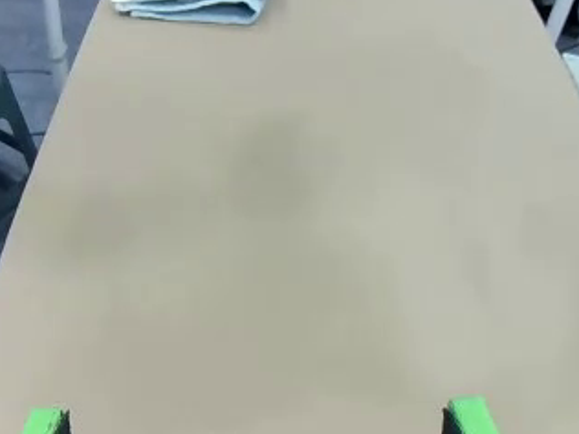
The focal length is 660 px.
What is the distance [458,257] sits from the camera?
1.860ft

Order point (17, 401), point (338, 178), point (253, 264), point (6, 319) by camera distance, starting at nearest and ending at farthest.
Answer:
point (17, 401) < point (6, 319) < point (253, 264) < point (338, 178)

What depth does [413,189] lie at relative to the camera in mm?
616

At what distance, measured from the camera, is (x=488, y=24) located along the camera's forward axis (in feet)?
2.762

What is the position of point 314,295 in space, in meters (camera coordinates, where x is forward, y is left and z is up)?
(0.524, -0.020, -0.062)

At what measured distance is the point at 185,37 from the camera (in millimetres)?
742

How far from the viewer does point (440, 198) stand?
61.3cm

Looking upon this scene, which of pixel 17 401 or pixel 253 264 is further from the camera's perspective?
pixel 253 264

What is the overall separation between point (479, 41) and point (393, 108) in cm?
21.0

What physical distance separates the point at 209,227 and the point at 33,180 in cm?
17.0

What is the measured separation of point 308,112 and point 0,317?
36.1 cm

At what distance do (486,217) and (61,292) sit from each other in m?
0.383

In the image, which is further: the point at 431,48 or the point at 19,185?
the point at 19,185

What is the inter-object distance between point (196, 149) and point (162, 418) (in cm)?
27.2

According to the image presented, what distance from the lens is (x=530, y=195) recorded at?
2.068ft

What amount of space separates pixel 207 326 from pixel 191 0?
1.452 ft

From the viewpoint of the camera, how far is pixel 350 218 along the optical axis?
1.909 feet

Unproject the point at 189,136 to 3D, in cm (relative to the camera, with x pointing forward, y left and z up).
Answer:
(63.1, 9.5, 7.8)

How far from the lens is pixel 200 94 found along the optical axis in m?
0.674

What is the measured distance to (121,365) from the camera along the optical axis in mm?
463

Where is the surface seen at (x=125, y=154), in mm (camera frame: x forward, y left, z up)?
(605, 152, 59)

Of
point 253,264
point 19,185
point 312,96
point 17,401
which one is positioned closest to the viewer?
point 17,401

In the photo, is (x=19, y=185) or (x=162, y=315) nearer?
(x=162, y=315)
